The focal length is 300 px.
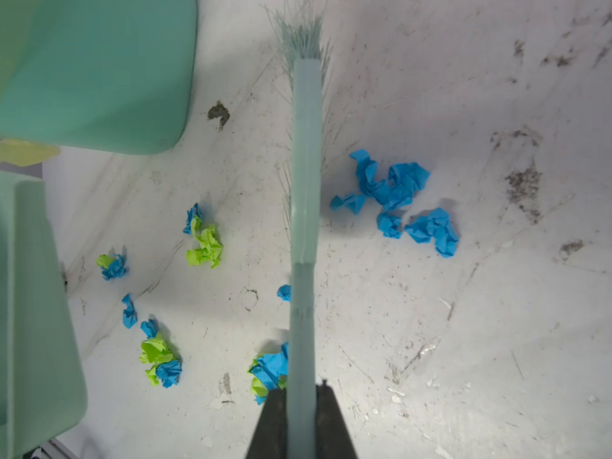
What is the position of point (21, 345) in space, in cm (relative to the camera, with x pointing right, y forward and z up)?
(-11.2, 11.5, -4.3)

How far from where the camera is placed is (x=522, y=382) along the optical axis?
163 mm

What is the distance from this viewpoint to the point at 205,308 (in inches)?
12.04

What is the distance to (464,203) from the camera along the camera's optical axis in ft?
0.58

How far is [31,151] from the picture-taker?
0.933ft

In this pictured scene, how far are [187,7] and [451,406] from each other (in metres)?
0.38

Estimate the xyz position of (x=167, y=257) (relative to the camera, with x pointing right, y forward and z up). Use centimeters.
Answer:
(-16.0, 34.4, -3.0)

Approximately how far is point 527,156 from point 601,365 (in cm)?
10.0

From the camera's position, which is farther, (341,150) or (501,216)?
(341,150)

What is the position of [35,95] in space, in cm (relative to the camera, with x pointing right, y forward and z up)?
(-19.8, 21.4, 9.2)

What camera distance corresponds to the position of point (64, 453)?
52.1 centimetres

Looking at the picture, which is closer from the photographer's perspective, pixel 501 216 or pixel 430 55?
pixel 501 216

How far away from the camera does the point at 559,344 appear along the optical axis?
0.15 meters

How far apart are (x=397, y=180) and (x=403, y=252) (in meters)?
0.04

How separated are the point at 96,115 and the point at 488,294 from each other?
320mm

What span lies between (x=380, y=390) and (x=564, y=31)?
0.708 feet

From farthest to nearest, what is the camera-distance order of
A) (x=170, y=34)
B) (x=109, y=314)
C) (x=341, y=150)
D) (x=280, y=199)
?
1. (x=109, y=314)
2. (x=170, y=34)
3. (x=280, y=199)
4. (x=341, y=150)

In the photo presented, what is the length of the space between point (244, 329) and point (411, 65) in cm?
23.6

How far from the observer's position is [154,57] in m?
0.27

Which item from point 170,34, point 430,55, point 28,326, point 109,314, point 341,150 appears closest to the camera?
point 28,326

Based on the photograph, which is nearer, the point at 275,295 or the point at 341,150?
the point at 341,150

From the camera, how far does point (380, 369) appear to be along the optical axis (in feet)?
0.68

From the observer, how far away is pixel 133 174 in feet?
1.26
